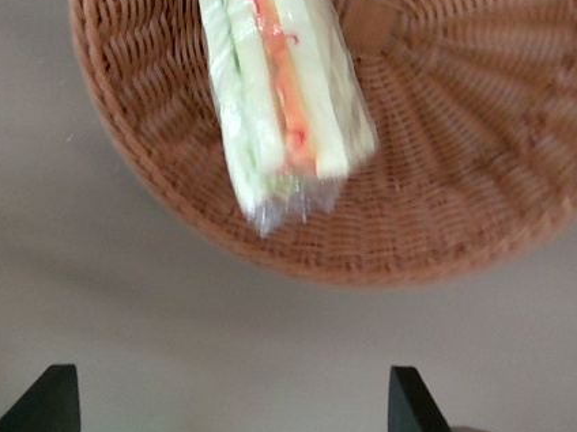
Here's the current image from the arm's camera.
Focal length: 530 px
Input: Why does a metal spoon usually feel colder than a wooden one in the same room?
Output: Metal conducts heat away from your hand faster than wood does.
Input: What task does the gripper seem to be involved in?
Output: It seems to be putting a sandwich into a basket or picking one up from it.
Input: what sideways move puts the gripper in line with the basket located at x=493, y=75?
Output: Right by 132 mm
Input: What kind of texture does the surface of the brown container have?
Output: woven, like wicker
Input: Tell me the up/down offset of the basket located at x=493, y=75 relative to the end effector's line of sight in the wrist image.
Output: Up by 101 mm
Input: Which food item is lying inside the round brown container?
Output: a wrapped sandwich
